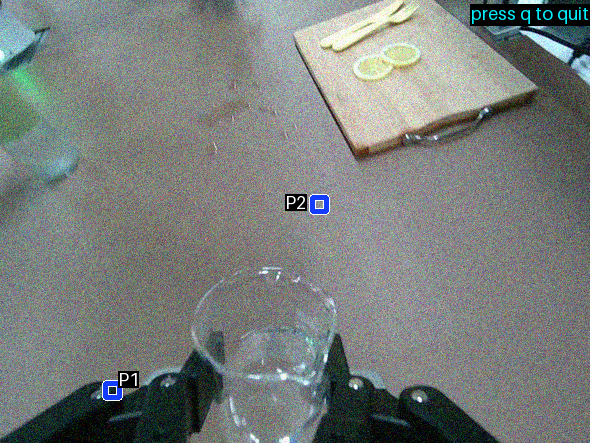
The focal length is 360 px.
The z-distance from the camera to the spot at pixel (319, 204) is 428 millimeters.
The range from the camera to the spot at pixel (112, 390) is 107 millimeters.
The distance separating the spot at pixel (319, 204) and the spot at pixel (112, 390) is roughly 339 millimeters.
